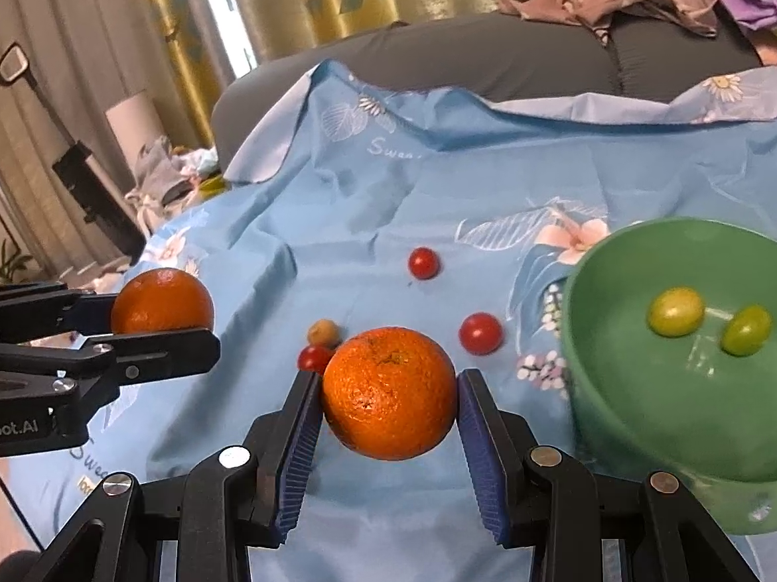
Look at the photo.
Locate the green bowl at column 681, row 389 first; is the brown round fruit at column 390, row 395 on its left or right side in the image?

Left

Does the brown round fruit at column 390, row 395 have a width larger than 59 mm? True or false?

False

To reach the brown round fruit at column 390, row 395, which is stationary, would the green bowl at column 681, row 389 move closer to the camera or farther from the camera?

Closer

